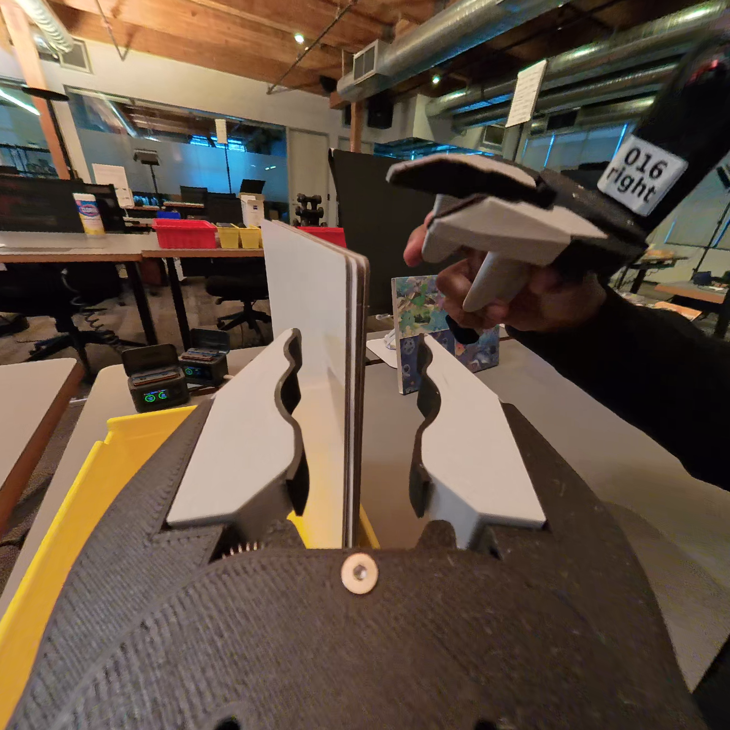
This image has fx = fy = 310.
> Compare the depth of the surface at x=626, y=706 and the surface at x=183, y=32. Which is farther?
The surface at x=183, y=32.
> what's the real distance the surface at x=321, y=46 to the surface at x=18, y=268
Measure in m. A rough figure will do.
About 5.9 m.
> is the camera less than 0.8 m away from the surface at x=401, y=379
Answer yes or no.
Yes.
